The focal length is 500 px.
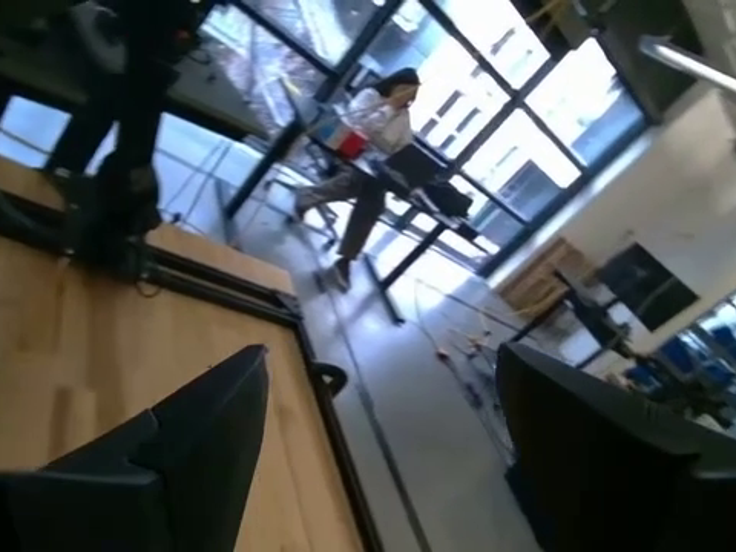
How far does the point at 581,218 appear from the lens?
16.450ft

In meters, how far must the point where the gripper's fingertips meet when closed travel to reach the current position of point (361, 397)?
2.52

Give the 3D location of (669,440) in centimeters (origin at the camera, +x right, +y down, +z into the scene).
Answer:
(3.9, 2.1, 6.5)

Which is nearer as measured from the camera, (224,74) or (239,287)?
(239,287)

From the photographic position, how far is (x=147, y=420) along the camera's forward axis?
0.07 metres

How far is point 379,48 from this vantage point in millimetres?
3752

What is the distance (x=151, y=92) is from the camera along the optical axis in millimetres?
543

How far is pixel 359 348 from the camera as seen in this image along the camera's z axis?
2.90 metres

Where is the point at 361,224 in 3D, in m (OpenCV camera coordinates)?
(-0.051, -0.344, 3.329)

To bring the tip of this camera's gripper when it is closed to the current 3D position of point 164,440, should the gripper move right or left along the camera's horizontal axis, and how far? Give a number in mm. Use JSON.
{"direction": "left", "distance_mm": 31}

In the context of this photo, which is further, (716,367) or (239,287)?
(716,367)

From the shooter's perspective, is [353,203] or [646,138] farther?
[646,138]

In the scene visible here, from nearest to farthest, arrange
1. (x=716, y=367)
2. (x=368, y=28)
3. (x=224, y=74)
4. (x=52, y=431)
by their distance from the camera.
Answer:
(x=52, y=431)
(x=224, y=74)
(x=368, y=28)
(x=716, y=367)

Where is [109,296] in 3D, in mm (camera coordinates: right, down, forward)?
(-363, 29, 676)

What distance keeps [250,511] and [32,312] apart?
1.168 feet

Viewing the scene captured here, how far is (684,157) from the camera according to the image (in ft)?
15.63

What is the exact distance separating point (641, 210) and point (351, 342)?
3.65 m

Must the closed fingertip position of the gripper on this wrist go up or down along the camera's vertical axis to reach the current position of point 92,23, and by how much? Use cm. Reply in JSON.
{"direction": "up", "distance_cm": 50.7}

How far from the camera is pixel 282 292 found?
3.229 feet

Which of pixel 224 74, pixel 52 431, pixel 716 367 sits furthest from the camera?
pixel 716 367

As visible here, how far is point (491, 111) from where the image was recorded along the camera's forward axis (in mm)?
4376

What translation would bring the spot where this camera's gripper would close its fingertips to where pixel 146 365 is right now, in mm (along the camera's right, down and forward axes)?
(-298, 100, 528)

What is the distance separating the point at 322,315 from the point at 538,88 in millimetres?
2937

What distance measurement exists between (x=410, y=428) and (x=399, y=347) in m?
0.70

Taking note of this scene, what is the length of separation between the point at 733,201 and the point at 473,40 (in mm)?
2936

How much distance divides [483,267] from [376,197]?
8.498 feet

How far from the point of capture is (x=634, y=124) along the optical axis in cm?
481.9
